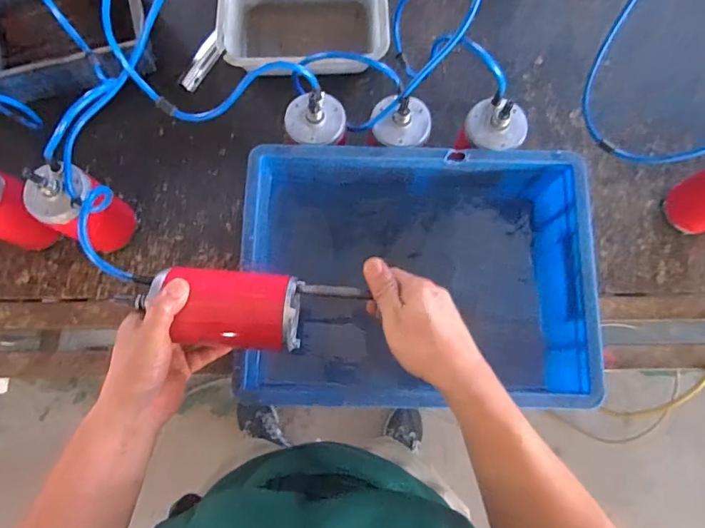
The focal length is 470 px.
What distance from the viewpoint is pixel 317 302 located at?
0.672 meters

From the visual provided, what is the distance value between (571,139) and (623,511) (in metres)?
1.189

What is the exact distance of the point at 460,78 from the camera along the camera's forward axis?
72.3 centimetres

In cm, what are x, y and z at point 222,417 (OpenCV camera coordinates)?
(-37.6, 44.2, 135.9)

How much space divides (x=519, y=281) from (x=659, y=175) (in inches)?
10.69

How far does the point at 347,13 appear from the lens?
756mm

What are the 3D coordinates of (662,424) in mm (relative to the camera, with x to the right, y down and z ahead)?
(873, 453, 1327)

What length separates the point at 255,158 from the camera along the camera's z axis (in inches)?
21.80

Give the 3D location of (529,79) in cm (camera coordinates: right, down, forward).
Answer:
(27.9, -29.1, 74.4)

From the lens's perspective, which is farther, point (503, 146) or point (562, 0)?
point (562, 0)

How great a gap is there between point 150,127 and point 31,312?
1.036ft

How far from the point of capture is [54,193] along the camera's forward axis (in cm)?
54.3

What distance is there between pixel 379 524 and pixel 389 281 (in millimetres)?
203

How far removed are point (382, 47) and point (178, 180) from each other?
363mm

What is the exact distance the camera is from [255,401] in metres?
0.499

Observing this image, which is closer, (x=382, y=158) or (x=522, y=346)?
(x=382, y=158)

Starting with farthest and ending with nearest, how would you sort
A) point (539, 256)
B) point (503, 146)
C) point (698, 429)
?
1. point (698, 429)
2. point (539, 256)
3. point (503, 146)

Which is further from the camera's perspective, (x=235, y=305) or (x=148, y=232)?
(x=148, y=232)

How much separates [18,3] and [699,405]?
1.788 m

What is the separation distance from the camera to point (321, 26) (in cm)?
76.3

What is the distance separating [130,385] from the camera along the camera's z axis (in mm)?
417

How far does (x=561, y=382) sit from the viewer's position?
0.555 metres

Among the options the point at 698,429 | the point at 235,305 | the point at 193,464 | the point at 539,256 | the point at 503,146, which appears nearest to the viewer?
the point at 235,305
